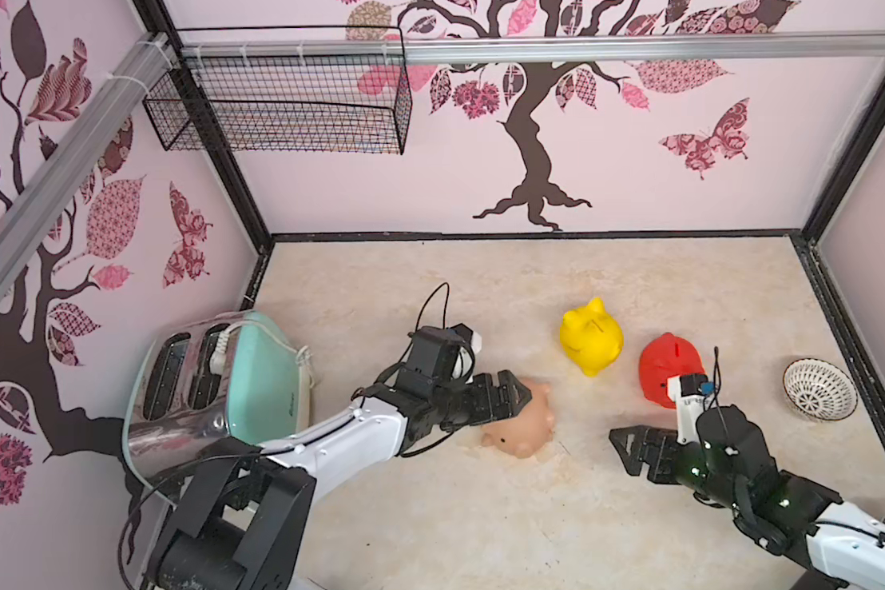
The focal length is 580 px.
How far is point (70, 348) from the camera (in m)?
0.74
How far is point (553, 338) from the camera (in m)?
1.06
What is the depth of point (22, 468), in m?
0.67
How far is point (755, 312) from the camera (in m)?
1.11
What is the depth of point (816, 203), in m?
1.23
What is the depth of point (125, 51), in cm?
84.5
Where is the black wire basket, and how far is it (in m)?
(259, 106), 1.233 m
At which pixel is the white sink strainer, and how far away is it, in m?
(822, 389), 0.977 m
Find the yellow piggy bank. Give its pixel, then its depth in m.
(589, 333), 0.969 m
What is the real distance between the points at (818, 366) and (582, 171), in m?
0.57
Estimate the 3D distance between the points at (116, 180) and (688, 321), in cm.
96.2
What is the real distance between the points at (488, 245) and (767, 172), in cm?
59.7
